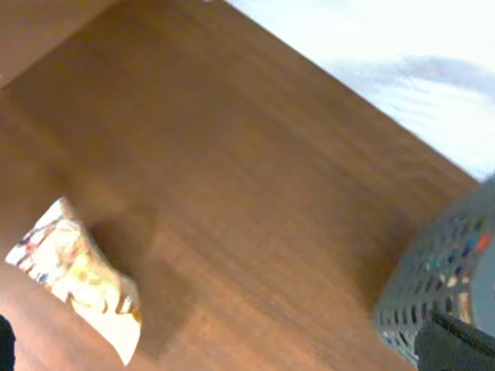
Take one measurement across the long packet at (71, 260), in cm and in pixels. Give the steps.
Real size ~ 18.1 cm
Endpoints: (34, 228), (141, 321)
Size in pixels = sqrt((141 - 34)**2 + (321 - 228)**2) = 142 px
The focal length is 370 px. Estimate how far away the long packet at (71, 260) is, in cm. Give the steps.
Distance from the camera = focal length * real size / size in pixels = 370 * 18.1 / 142 = 47.2 cm
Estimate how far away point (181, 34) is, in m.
0.672
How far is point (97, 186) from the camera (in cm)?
55.5
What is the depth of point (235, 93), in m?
0.645
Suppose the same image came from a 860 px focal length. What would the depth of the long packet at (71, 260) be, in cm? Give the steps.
Distance from the camera = focal length * real size / size in pixels = 860 * 18.1 / 142 = 109.6 cm
